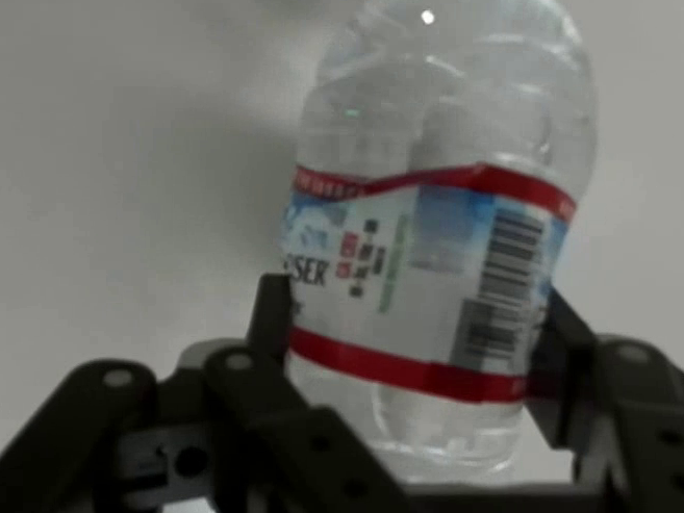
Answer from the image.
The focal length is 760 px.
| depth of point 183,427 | 0.11m |
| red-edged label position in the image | 434,271 |
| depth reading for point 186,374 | 0.13m |
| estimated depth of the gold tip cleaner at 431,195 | Not in the image |
